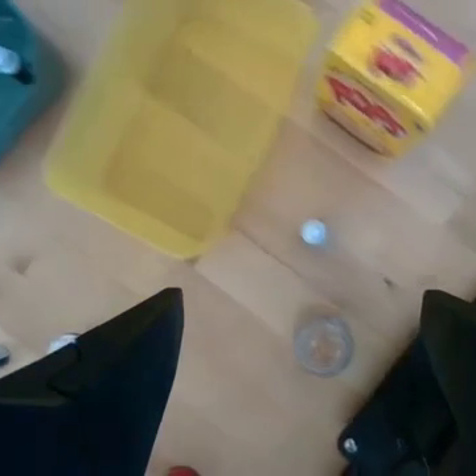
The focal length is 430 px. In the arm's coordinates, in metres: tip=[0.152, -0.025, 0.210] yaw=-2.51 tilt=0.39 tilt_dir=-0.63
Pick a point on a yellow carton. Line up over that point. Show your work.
Yellow carton: pixel (388, 76)
Going straight down, the gripper lands at: (316, 262)
Offset right in the image ≈ 0.036 m
Offset up in the image ≈ 0.100 m
Image right, in the arm's axes = (cos(yaw), sin(yaw)) = (cos(-2.51), sin(-2.51)) = (-0.807, -0.590)
Image up, in the arm's axes = (-sin(yaw), cos(yaw)) = (0.590, -0.807)
Move = offset right × image right + offset up × image up = 0.036 × (-0.807, -0.590) + 0.100 × (0.590, -0.807) = (0.030, -0.102) m
New position = tip + move = (0.152, -0.025) + (0.030, -0.102) = (0.182, -0.127) m
Length of the move = √(0.030² + (-0.102)²) = 0.106 m
Lined up before the move (within 0.02 m)? 0.106 ≥ 0.02, so no
